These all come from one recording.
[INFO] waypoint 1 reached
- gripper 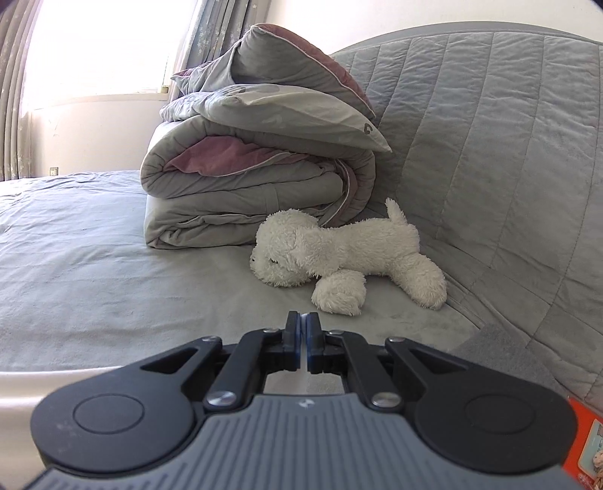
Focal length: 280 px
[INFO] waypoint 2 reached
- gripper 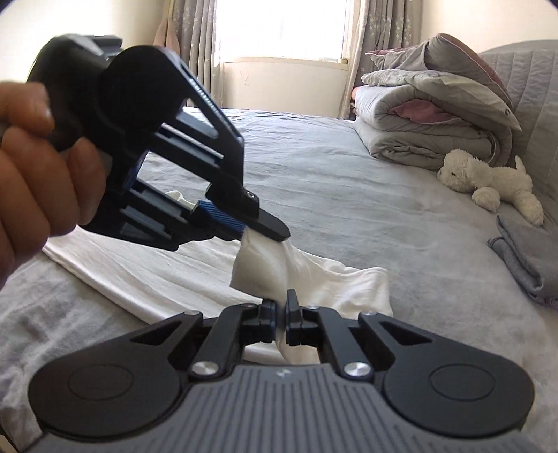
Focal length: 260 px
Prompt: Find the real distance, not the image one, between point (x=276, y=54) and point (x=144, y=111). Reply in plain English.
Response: ~2.775 metres

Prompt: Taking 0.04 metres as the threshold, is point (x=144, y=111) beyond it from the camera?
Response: Yes

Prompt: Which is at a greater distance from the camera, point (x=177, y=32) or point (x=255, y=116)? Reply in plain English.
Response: I think point (x=177, y=32).

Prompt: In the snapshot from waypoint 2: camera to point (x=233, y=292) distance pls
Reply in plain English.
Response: It's roughly 0.226 metres from the lens.

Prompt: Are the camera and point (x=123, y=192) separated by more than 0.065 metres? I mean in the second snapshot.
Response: Yes

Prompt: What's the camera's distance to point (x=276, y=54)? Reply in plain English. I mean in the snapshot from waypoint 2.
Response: 2.239 metres.

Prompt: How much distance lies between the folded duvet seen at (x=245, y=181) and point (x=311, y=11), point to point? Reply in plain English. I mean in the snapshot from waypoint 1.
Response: approx 1.432 metres

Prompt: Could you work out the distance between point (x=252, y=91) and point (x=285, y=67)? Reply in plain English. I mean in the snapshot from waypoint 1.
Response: That's roughly 0.171 metres.

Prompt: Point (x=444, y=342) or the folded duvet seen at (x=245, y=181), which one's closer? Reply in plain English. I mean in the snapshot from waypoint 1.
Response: Point (x=444, y=342) is closer to the camera.

